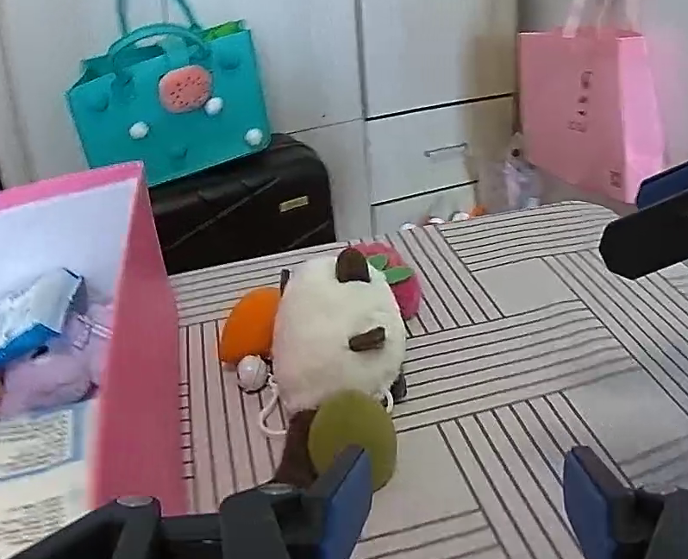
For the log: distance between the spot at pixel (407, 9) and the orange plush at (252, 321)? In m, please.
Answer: 0.984
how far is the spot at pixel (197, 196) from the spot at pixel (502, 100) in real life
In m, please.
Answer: 0.711
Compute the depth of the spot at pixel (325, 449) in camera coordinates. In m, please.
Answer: 0.274
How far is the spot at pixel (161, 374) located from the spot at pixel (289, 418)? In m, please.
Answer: 0.069
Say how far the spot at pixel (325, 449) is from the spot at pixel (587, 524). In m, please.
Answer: 0.173
